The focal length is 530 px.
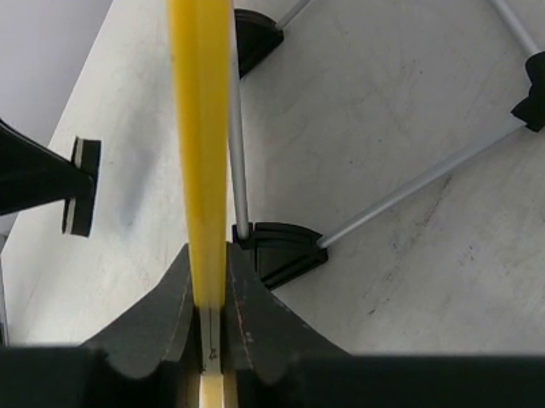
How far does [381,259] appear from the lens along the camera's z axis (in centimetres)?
20.8

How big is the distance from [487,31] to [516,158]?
5.4cm

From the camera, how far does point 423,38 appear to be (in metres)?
0.224

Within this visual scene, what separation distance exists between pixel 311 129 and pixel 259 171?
1.62 inches

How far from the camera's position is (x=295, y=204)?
255 mm

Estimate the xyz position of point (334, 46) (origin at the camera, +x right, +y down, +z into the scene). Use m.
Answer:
(0.031, -0.080, 0.269)

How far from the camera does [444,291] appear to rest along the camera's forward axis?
184 mm

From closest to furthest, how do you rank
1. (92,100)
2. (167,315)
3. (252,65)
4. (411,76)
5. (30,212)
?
(167,315), (411,76), (252,65), (92,100), (30,212)

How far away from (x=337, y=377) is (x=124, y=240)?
1.286 feet

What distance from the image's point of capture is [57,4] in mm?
677

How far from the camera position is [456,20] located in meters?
0.213

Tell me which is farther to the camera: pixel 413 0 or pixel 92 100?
pixel 92 100

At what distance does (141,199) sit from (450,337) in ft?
0.932

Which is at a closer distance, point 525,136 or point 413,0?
point 525,136

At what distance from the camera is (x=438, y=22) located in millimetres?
221

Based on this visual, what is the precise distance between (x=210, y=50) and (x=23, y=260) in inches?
25.47

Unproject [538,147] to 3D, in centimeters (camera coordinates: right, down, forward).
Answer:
(8.3, -1.8, 17.4)

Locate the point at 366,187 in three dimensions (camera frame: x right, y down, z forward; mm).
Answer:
(38, -7, 223)

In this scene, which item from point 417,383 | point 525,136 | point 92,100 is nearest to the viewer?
point 417,383

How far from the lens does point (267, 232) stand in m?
0.239

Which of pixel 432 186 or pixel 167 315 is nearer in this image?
pixel 167 315

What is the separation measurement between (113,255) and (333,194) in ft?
0.790

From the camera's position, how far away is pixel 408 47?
0.229 metres
